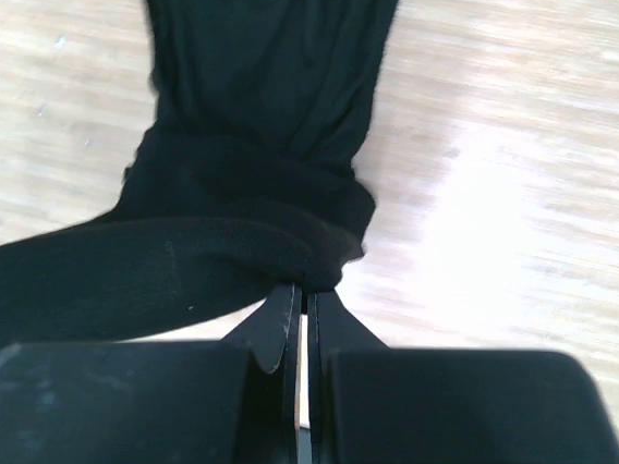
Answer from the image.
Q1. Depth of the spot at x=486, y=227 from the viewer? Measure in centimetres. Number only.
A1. 31.5

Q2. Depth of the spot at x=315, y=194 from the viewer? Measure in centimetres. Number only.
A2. 30.0

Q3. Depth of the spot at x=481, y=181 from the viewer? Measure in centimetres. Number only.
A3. 30.9

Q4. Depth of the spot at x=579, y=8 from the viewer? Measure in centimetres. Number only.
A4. 28.1

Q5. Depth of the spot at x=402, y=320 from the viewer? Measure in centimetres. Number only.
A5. 33.6

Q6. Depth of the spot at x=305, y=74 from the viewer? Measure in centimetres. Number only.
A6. 30.6

